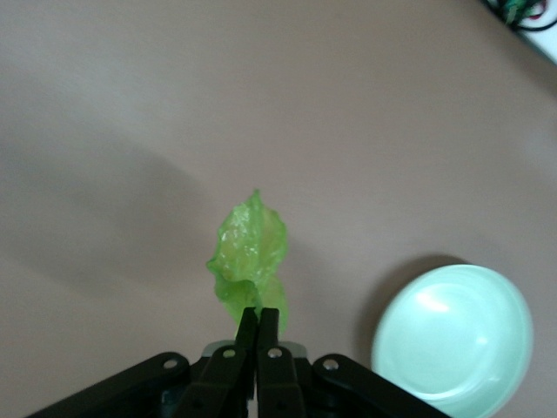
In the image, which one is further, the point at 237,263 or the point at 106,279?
the point at 106,279

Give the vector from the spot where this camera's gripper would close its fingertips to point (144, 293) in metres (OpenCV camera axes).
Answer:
(-0.128, 0.019, 0.177)

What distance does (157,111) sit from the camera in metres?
0.329

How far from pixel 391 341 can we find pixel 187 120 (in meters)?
0.328

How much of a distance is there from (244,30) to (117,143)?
16.8 cm

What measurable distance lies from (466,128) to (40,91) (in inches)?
17.56

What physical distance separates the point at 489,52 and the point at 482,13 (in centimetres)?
4.4

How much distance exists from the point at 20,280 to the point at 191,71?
25.9 centimetres

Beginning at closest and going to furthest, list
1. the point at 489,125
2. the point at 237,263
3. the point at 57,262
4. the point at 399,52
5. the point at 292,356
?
the point at 292,356
the point at 237,263
the point at 57,262
the point at 399,52
the point at 489,125

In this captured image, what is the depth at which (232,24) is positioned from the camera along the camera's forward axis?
335 mm

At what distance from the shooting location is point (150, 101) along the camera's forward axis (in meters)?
0.327

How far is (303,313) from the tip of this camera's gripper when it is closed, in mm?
219

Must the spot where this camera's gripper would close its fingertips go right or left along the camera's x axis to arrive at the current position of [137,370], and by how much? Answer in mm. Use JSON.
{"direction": "left", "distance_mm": 35}

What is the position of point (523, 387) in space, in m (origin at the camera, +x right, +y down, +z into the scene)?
(0.317, 0.228, 0.438)

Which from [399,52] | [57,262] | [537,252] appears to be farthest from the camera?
[537,252]

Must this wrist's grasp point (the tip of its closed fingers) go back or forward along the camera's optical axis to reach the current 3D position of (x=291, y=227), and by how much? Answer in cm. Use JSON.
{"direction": "forward", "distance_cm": 19.9}

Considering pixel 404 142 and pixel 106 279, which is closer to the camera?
pixel 106 279

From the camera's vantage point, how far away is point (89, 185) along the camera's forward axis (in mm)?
322

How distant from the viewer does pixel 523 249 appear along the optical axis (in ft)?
1.377

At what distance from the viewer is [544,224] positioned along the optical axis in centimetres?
42.2

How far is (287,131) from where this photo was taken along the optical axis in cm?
35.4

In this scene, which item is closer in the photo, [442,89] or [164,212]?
[164,212]

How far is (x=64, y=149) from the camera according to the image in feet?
1.037

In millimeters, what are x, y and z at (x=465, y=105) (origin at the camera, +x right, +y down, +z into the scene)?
(213, -124, 388)

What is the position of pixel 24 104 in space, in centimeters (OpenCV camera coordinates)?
(-23.6, -10.0, 30.7)

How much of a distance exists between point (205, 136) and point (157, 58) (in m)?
0.086

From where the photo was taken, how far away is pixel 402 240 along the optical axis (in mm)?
389
